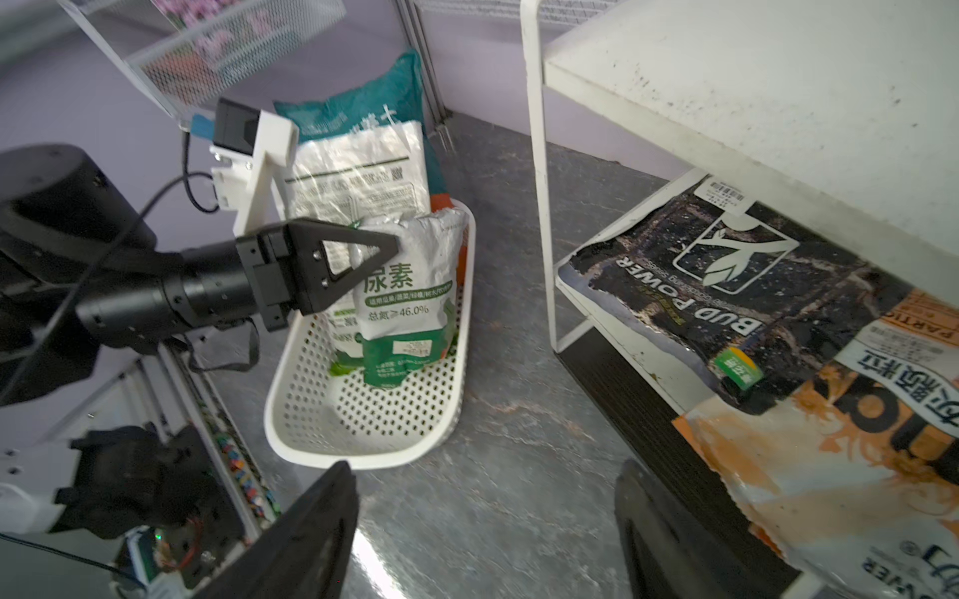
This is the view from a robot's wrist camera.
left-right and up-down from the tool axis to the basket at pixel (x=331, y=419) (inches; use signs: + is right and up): [-8.2, -10.3]
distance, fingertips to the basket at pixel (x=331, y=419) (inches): 17.1
